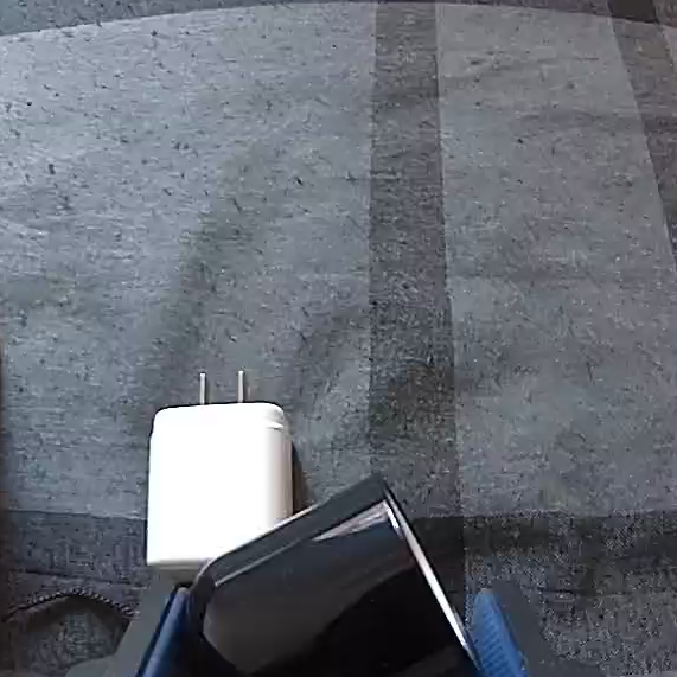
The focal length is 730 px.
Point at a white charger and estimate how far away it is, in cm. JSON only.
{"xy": [221, 458], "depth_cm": 21.3}
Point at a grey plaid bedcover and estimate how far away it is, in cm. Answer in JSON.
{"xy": [445, 72], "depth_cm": 29.1}
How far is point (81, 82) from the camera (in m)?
0.302
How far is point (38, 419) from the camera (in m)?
0.240
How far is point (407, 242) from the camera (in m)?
0.258
